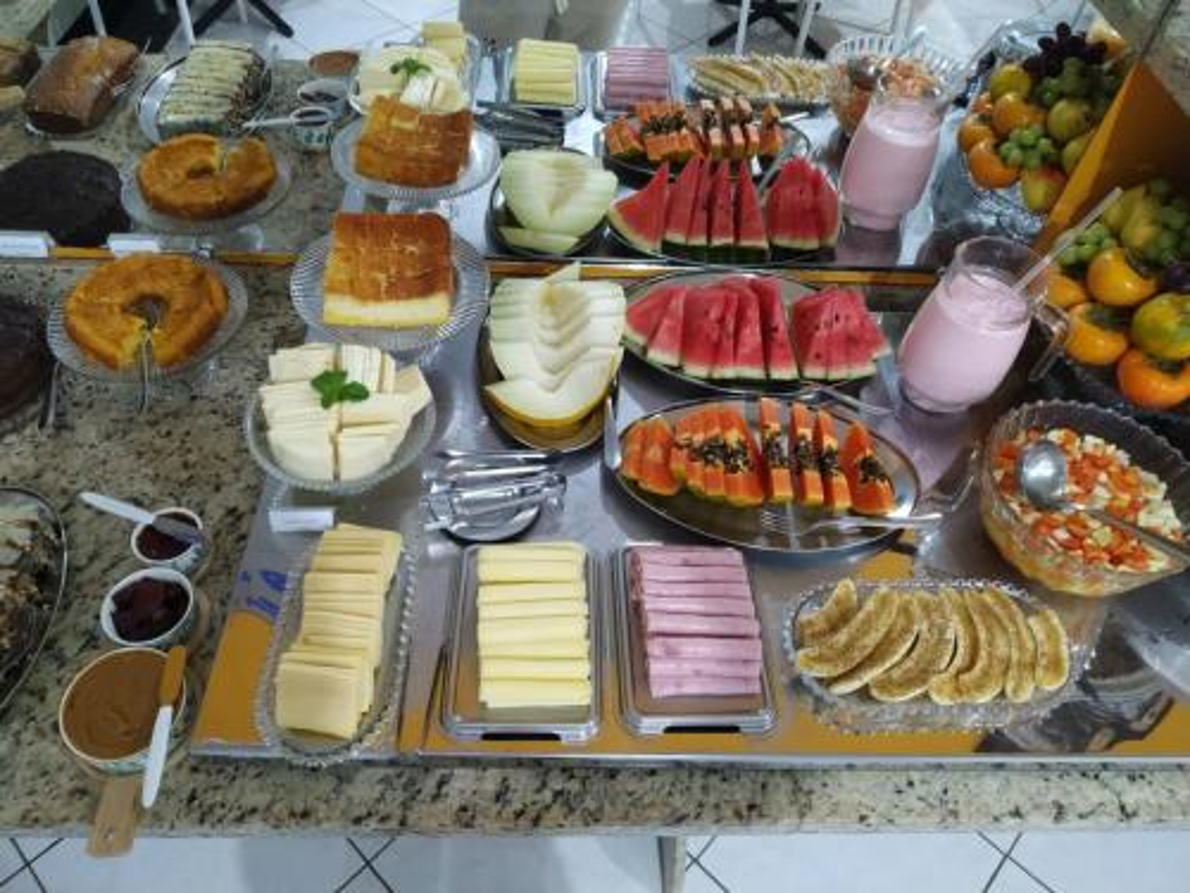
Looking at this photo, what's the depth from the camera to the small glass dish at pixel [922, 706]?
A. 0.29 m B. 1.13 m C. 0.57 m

B

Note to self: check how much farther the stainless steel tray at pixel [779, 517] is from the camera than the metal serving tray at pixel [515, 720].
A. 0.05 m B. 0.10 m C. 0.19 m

C

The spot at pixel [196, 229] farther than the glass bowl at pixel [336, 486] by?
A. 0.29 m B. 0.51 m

A

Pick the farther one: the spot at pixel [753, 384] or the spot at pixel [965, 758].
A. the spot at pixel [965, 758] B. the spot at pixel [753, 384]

B

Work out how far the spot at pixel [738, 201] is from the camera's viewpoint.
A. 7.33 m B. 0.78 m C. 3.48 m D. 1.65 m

D

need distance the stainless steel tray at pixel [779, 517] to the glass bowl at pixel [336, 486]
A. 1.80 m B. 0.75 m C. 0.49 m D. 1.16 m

C

